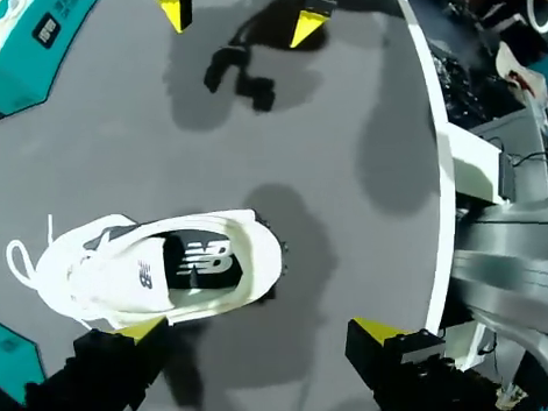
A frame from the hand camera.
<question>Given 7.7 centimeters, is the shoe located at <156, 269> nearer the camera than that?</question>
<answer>No.</answer>
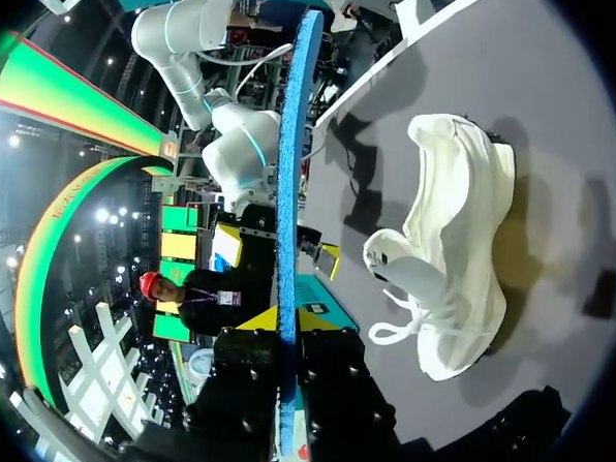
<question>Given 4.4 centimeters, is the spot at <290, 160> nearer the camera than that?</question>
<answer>No.</answer>
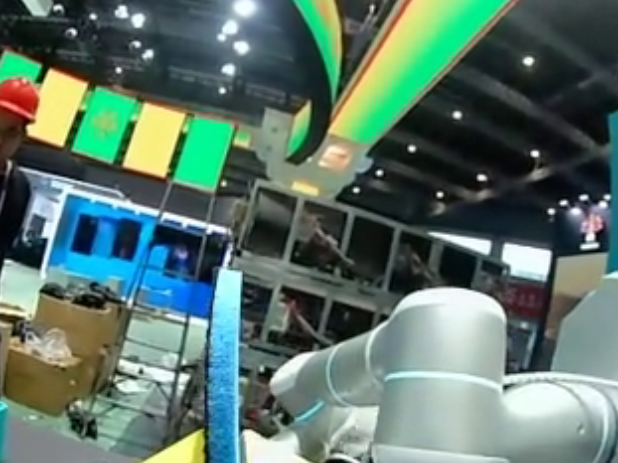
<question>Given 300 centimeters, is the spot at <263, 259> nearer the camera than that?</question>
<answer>Yes.</answer>
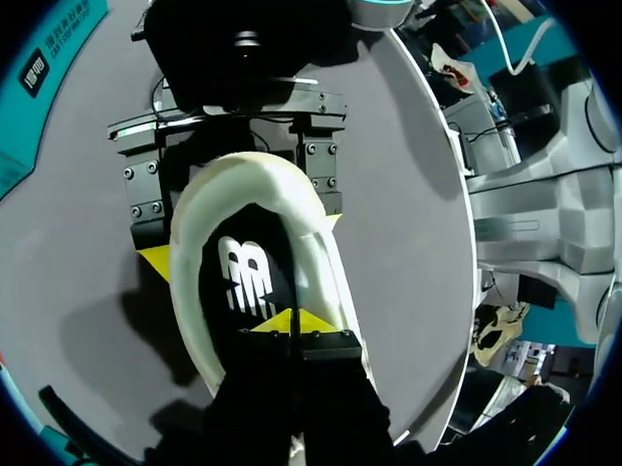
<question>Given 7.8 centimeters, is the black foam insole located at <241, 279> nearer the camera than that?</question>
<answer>No.</answer>
